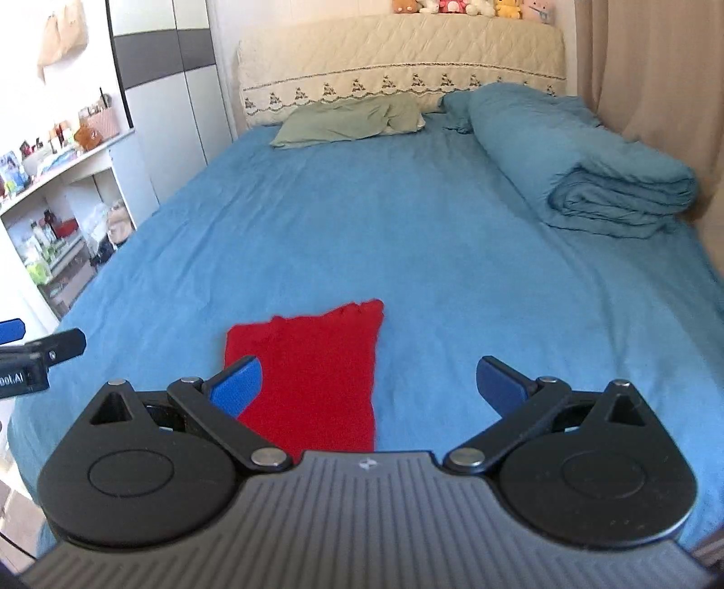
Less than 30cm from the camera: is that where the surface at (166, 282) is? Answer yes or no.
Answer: No.
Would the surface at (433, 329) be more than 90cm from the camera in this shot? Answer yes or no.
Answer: No.
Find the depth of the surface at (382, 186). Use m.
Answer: The camera is 0.929m from the surface at (382, 186).
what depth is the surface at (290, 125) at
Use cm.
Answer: Roughly 138.3cm.
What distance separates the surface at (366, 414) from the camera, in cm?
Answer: Around 38.1cm.
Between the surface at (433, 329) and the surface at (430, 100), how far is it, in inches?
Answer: Roughly 57.1in in a straight line.
